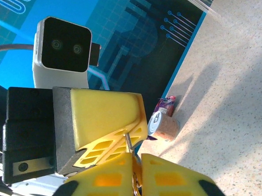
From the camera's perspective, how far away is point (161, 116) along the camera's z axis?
0.47 m

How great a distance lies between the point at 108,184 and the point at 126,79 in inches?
26.00

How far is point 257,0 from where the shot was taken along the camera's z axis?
16.78 inches

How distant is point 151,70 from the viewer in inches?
29.16

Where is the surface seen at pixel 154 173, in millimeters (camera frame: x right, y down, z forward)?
(9, 31, 69)

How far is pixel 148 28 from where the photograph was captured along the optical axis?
729mm

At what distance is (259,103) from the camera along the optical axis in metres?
0.28

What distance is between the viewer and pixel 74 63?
0.527ft

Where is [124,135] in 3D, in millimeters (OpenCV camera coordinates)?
(-4, 21, 96)

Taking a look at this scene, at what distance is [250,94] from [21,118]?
0.35 metres

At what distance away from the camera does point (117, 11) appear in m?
0.70

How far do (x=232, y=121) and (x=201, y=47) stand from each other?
14.19 inches

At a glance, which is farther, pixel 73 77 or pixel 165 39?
pixel 165 39

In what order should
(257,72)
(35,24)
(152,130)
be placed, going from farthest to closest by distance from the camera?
(35,24) > (152,130) > (257,72)

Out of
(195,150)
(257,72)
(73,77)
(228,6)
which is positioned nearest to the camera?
(73,77)

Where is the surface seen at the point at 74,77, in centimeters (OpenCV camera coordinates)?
(-5.5, -2.0, 16.9)

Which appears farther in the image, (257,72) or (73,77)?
(257,72)

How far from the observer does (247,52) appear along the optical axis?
36.6 cm

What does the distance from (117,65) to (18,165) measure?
618 millimetres

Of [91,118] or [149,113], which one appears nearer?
[91,118]

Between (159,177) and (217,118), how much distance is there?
1.087ft

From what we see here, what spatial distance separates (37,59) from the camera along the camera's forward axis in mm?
146

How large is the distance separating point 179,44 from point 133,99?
0.74 metres
